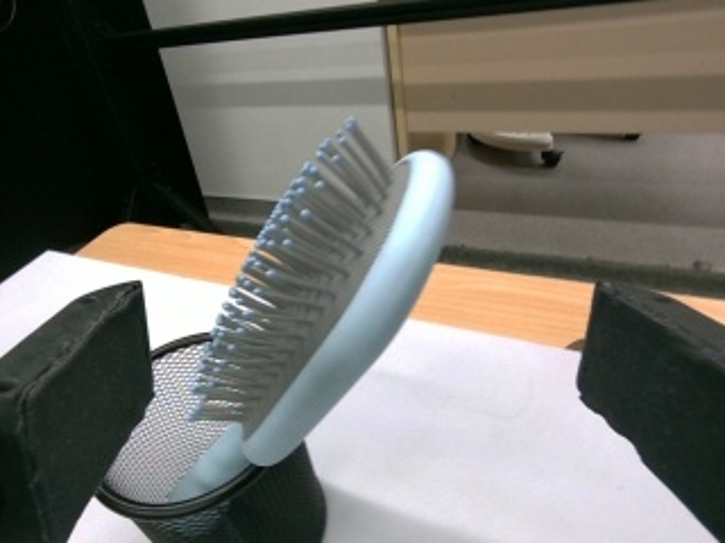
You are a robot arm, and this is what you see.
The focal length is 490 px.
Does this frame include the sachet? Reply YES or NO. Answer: NO.
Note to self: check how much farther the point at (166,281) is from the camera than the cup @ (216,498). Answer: Roughly 28.0 centimetres.
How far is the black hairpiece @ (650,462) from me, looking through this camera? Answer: Not found.
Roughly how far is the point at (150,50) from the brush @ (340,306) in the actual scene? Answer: Roughly 133.7 centimetres.
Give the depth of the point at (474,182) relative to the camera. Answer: Roughly 178.2 centimetres.
